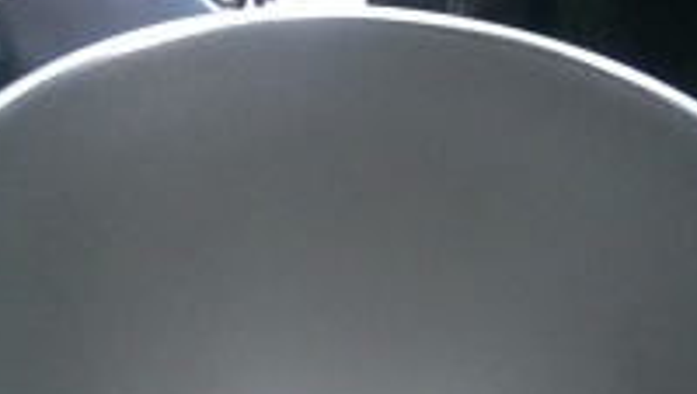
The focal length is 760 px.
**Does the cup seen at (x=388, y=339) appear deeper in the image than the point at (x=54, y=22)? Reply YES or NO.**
NO.

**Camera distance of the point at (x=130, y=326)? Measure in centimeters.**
11.0 centimeters.

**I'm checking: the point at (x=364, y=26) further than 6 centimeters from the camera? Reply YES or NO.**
YES.

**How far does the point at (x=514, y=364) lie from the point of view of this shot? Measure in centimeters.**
12.2 centimeters.

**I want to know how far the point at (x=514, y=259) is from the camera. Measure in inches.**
4.7 inches.

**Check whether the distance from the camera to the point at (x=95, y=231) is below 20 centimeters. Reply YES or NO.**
YES.

